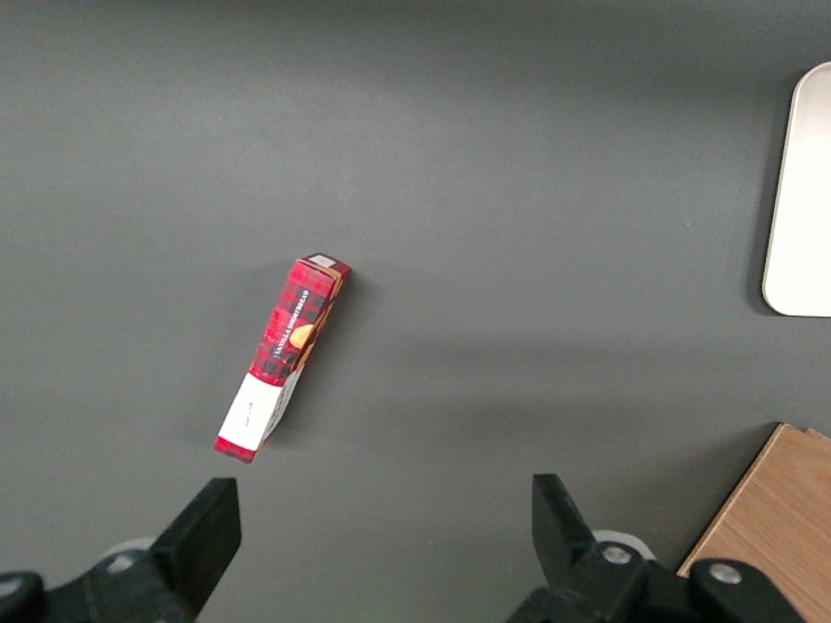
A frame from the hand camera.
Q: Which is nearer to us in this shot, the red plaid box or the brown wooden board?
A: the red plaid box
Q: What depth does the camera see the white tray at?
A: 555 mm
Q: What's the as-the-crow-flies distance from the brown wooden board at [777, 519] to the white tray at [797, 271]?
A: 272 mm
